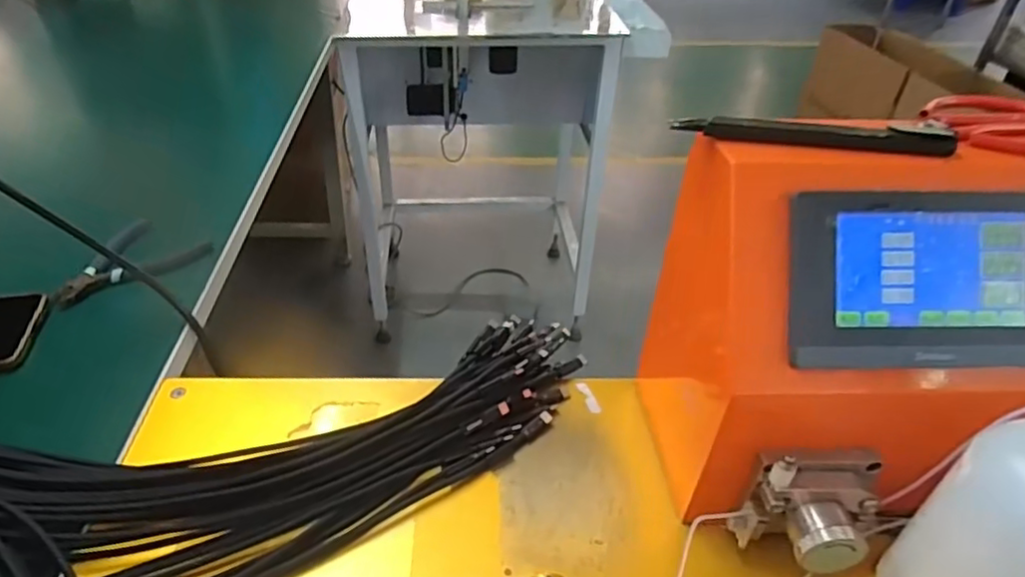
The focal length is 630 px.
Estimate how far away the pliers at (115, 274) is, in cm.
54.4
